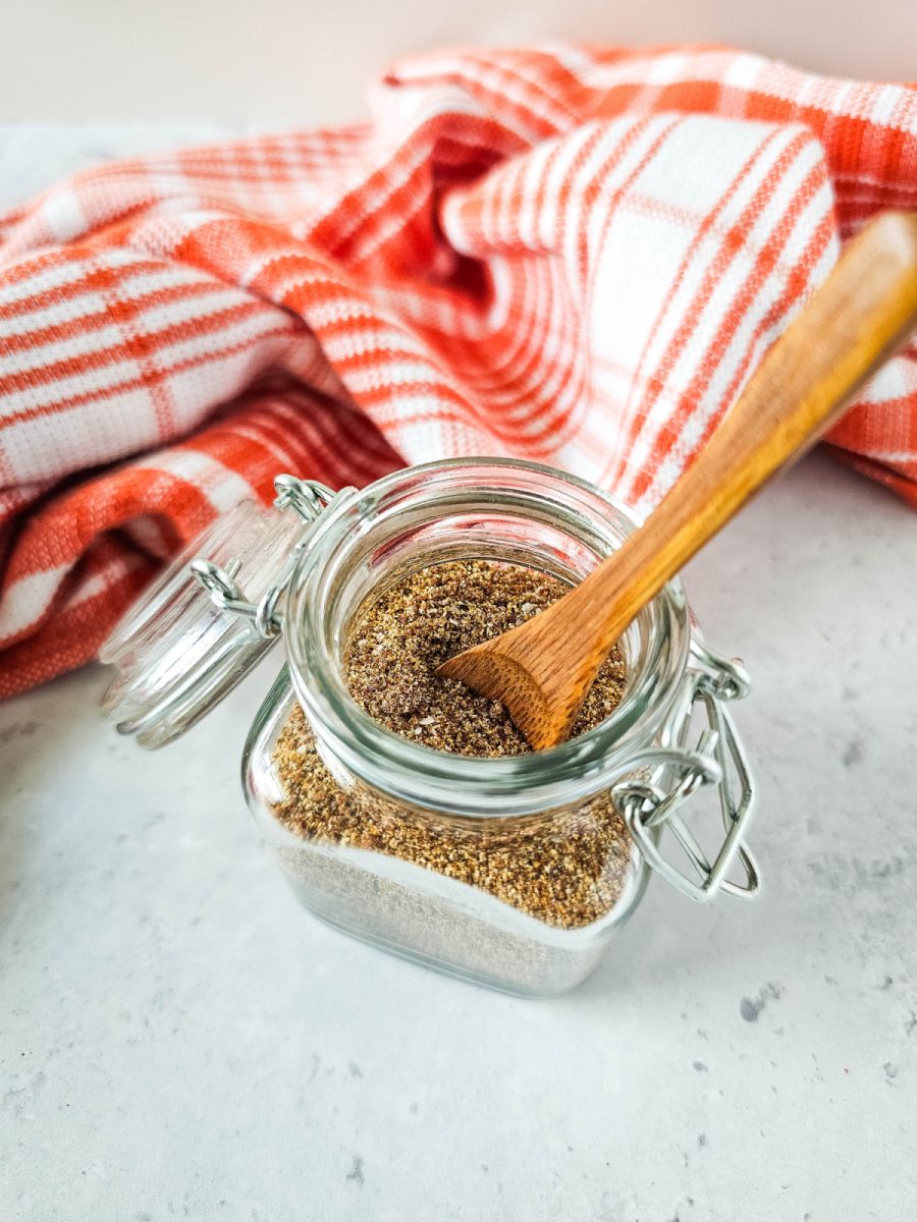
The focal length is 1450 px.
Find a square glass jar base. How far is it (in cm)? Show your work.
Location: (450, 925)
Edges: (288, 881), (599, 961)
Apparent span = sqrt((599 - 288)^2 + (961 - 881)^2) = 321 px
Real span: about 5.3 cm
Distance from the camera = focal length * real span / apparent span = 1450 * 5.3 / 321 = 23.9 cm
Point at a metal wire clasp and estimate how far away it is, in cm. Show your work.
Location: (692, 777)
Edges: (690, 897), (704, 646)
Apparent span = sqrt((704 - 690)^2 + (897 - 646)^2) = 251 px
Real span: about 3.8 cm
Distance from the camera = focal length * real span / apparent span = 1450 * 3.8 / 251 = 22.0 cm
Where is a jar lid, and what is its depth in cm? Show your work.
Location: (207, 617)
Edges: (121, 732), (307, 483)
Apparent span = sqrt((307 - 121)^2 + (732 - 483)^2) = 311 px
Real span: about 5.0 cm
Distance from the camera = focal length * real span / apparent span = 1450 * 5.0 / 311 = 23.3 cm
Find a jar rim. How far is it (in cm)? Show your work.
Location: (438, 765)
Edges: (294, 567), (643, 743)
Apparent span = sqrt((643 - 294)^2 + (743 - 567)^2) = 391 px
Real span: about 5.4 cm
Distance from the camera = focal length * real span / apparent span = 1450 * 5.4 / 391 = 20.0 cm
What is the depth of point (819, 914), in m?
0.261
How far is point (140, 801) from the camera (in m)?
0.276
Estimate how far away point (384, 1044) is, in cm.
24.9
